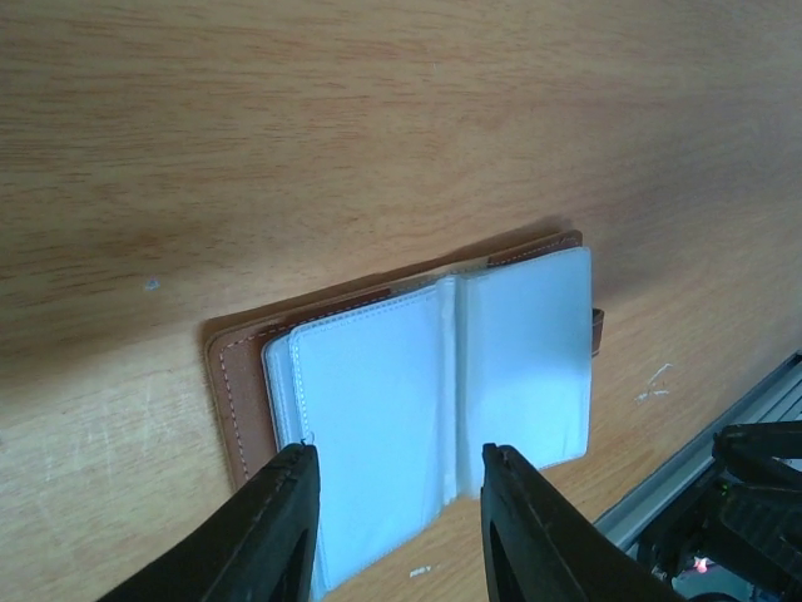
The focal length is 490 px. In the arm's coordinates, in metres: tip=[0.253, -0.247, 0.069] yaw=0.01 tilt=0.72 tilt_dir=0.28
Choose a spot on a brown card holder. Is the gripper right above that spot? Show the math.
Brown card holder: at (234, 348)
Spot straight below the gripper: (283, 383)
Offset right in the picture ≈ -0.009 m
Offset up in the picture ≈ 0.010 m
Picture right, in the arm's axes = (cos(yaw), sin(yaw)) = (cos(0.01), sin(0.01)) = (1.000, 0.010)
Picture up, in the arm's axes = (-sin(yaw), cos(yaw)) = (-0.010, 1.000)
Move = offset right × picture right + offset up × picture up = -0.009 × (1.000, 0.010) + 0.010 × (-0.010, 1.000) = (-0.009, 0.010) m
New position = tip + move = (0.253, -0.247) + (-0.009, 0.010) = (0.244, -0.237) m
Length of the move = √((-0.009)² + 0.010²) = 0.013 m
Lined up (within 0.02 m)? 0.013 < 0.02, so yes
